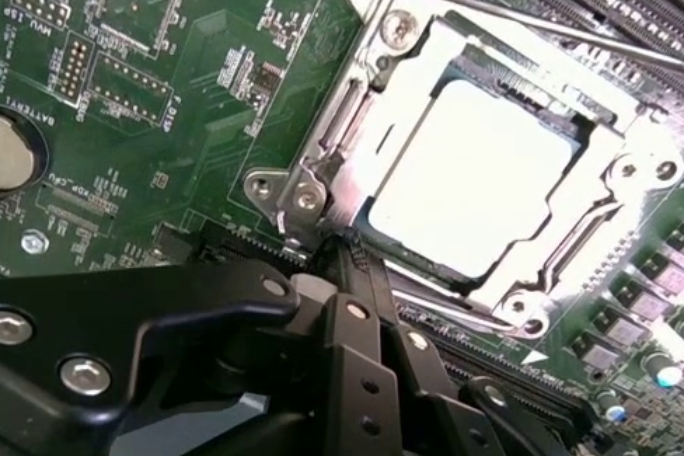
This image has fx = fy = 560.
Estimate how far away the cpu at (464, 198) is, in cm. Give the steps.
Real size ~ 4.4 cm
Edges: (428, 257), (521, 108)
Apparent size = sqrt((521 - 428)**2 + (257 - 108)**2) = 176 px
Depth = focal length * real size / apparent size = 560 * 4.4 / 176 = 14.0 cm
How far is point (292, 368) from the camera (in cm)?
11.2
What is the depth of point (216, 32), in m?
0.135
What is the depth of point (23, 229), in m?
0.163
